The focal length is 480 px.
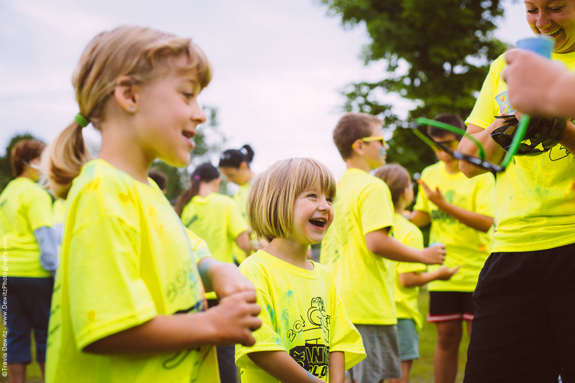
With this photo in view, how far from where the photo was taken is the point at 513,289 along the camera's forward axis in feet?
7.20

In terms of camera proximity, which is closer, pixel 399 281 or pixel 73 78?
pixel 73 78

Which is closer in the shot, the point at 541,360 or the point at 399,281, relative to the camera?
the point at 541,360

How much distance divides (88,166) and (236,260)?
15.8 feet

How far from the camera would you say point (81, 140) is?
1.59m

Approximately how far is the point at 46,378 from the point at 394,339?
262 centimetres

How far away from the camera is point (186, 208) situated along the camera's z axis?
18.2 ft

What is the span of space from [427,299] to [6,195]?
35.5ft

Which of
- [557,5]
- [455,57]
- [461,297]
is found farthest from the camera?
[455,57]

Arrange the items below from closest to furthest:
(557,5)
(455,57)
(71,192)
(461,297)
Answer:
1. (71,192)
2. (557,5)
3. (461,297)
4. (455,57)

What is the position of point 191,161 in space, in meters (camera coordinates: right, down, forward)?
(-6.56, -2.09, 32.91)

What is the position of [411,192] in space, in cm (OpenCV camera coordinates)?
(127, 1, 491)

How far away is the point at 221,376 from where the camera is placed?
16.6 feet

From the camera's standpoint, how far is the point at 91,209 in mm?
1275

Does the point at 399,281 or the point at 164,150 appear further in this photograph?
the point at 399,281

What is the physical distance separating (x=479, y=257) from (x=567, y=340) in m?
2.34

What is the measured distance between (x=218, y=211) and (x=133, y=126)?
404cm

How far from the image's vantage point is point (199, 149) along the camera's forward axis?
113ft

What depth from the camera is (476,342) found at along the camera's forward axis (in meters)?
2.27

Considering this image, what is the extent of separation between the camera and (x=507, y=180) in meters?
2.28

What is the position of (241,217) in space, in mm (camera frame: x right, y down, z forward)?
(-550, 312, 5785)

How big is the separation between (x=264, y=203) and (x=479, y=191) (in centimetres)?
262

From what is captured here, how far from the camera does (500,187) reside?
7.69 feet
